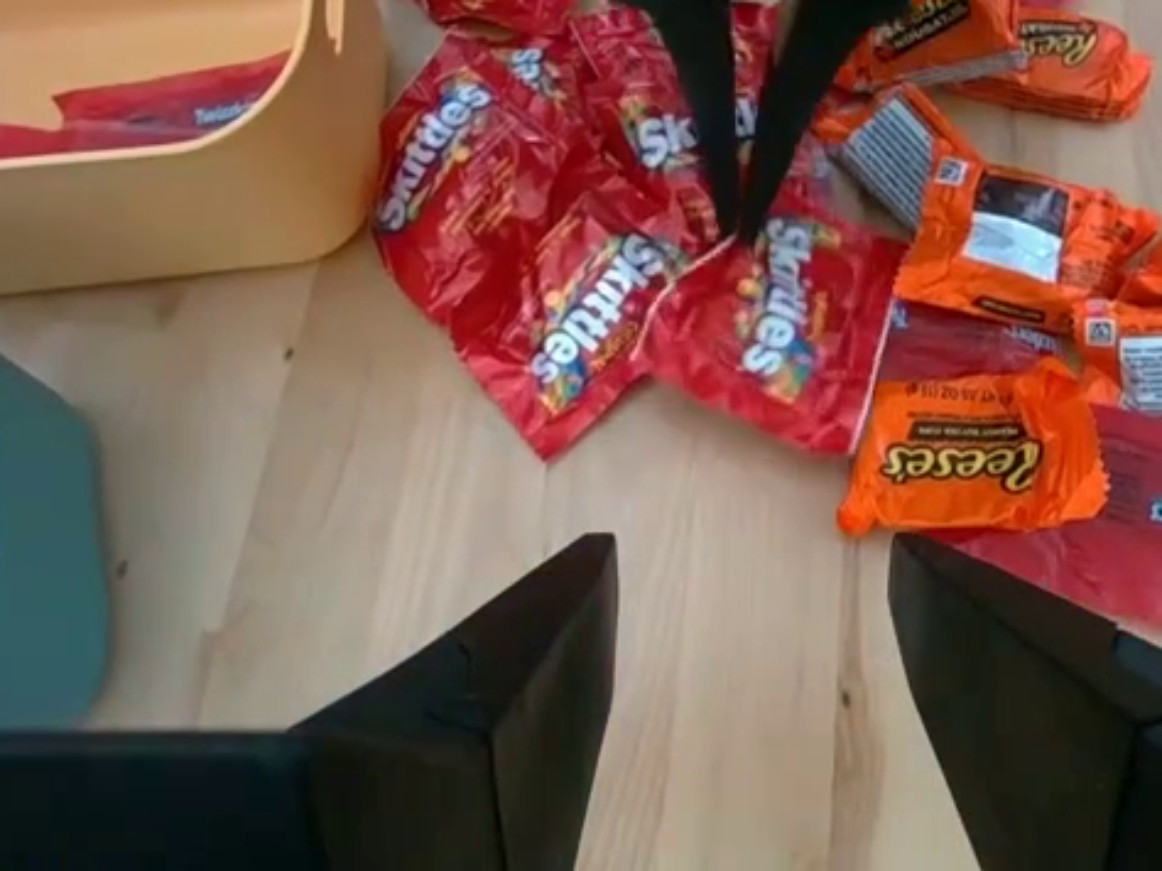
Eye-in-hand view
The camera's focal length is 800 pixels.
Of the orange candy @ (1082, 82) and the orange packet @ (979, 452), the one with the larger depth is the orange candy.
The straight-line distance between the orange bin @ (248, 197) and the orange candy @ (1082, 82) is eleven inches.
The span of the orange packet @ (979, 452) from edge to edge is two inches.
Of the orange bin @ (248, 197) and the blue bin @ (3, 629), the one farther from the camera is the orange bin.
